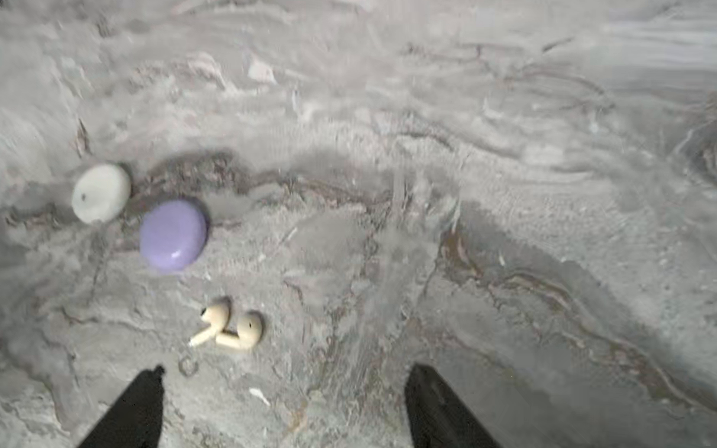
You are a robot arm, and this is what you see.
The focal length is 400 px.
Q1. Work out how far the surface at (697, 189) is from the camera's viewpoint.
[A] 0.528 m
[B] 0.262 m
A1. B

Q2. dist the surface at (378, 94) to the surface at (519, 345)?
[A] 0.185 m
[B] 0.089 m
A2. A

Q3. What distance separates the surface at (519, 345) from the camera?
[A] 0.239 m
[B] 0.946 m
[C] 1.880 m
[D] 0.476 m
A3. A

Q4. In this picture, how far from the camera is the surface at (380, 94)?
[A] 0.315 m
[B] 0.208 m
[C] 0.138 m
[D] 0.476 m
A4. A

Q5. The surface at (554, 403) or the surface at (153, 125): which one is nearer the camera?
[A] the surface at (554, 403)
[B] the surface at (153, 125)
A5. A

